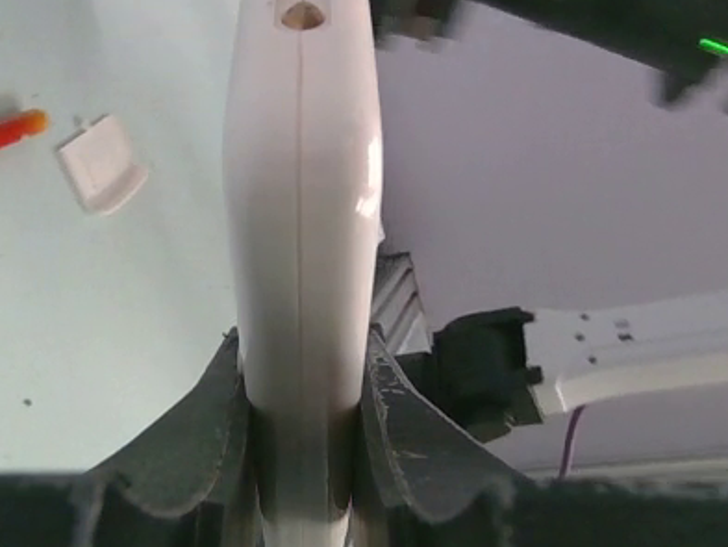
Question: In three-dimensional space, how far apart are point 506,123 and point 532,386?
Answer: Measured in 3D, the distance from point 506,123 to point 532,386 is 38.5 centimetres.

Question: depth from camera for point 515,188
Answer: Relative to the camera, point 515,188 sits at a depth of 82.5 centimetres.

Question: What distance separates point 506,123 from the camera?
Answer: The estimated depth of point 506,123 from the camera is 80.7 centimetres.

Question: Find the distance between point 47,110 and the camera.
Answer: Point 47,110 lies at roughly 30.0 centimetres from the camera.

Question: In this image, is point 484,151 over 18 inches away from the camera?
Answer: yes

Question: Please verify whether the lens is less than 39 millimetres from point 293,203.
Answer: no

